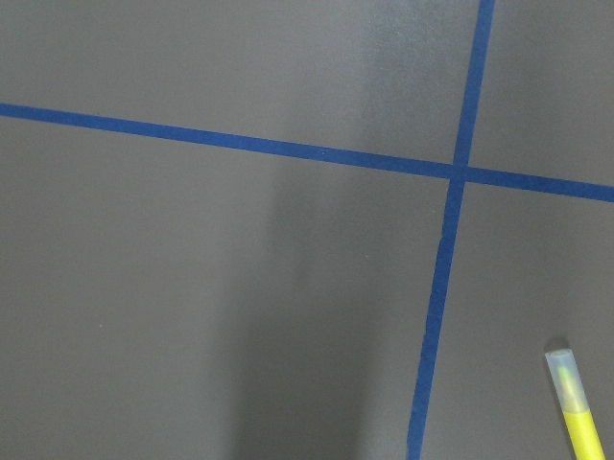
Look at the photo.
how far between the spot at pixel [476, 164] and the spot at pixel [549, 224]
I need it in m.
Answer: 0.061 m
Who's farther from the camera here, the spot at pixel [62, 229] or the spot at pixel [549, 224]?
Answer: the spot at pixel [62, 229]
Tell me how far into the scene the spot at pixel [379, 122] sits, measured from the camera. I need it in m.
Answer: 0.311 m
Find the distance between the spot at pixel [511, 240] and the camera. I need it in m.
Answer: 0.294 m
